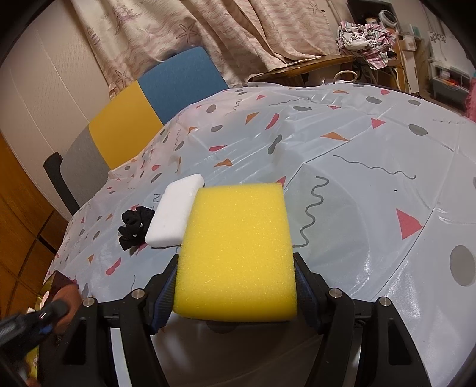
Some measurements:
### Estimate the distance from the camera to the yellow rectangular foam sponge. (Unit: millimetres) No need to be exact. Just the number.
105

### The yellow rectangular foam sponge: how wide? (Unit: millimetres) No need to be exact. Just the number.
70

### I want to know how far the white foam block at [175, 214] is from the yellow rectangular foam sponge at [238, 253]. (Unit: millimetres) No need to be exact. Just the number.
113

### Checking: how far is the white foam block from my camera right now? (Unit: millimetres) No need to be exact. Just the number.
194

